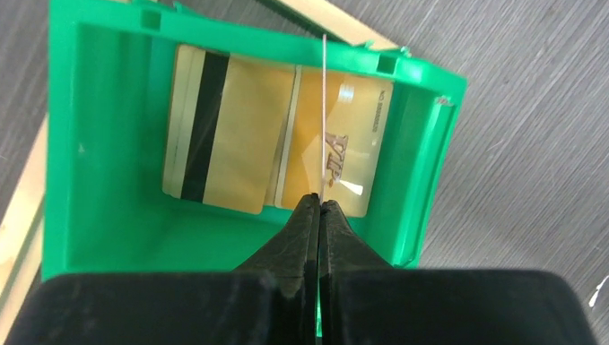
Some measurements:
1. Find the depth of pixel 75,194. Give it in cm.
16.6 cm
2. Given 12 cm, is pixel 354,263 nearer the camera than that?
Yes
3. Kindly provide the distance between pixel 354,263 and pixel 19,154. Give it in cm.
23.5 cm
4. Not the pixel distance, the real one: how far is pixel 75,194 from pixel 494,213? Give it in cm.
24.1 cm
